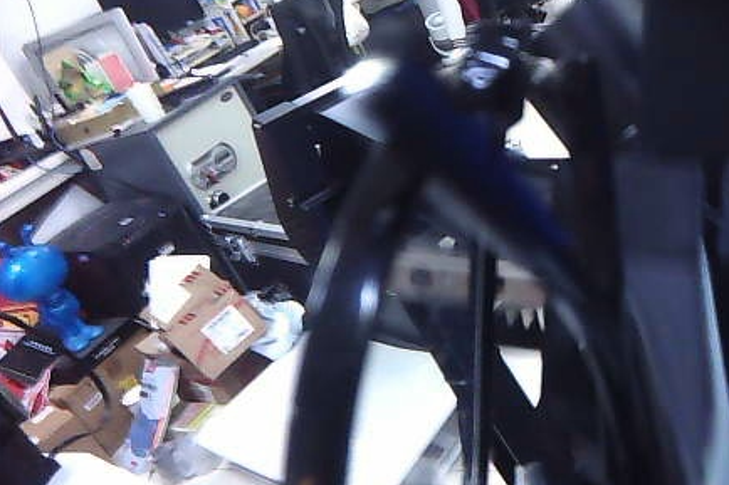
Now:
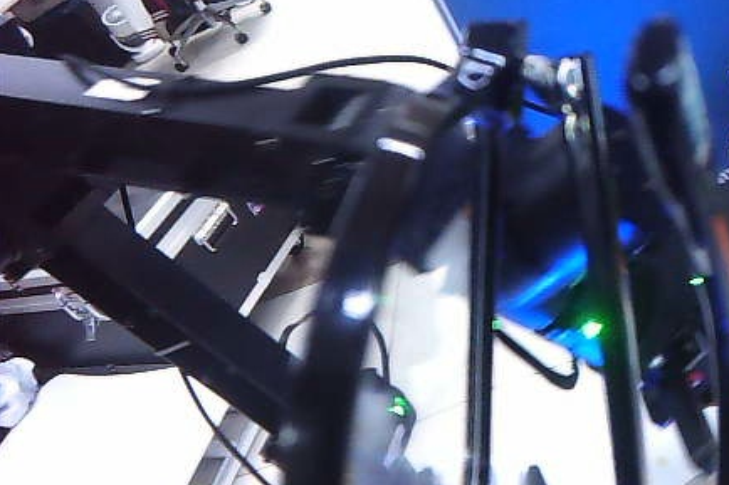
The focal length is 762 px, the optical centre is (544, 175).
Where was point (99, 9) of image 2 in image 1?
[426, 13]
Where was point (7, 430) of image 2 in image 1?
[269, 361]
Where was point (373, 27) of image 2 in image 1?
hidden
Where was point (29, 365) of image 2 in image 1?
[300, 309]
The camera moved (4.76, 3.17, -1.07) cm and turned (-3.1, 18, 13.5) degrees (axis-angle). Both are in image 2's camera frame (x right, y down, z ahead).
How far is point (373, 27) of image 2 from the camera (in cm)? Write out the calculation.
Match in image 1: hidden, so can't triangulate
Depth ≈ 358.2 cm
